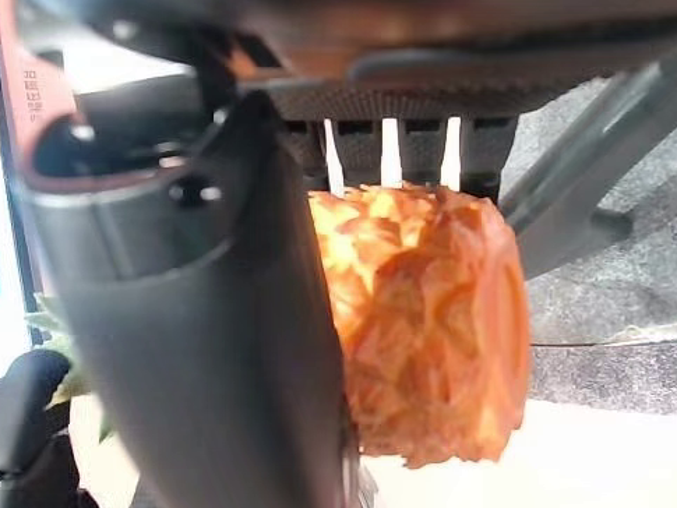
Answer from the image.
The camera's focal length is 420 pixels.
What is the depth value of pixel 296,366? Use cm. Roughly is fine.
7 centimeters
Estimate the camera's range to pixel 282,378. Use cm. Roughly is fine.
7 centimeters
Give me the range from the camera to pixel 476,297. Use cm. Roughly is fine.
9 centimeters
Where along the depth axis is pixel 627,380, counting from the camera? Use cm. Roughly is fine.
64 centimeters
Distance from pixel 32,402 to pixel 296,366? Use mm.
119 millimeters
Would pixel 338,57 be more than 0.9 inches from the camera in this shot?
Yes
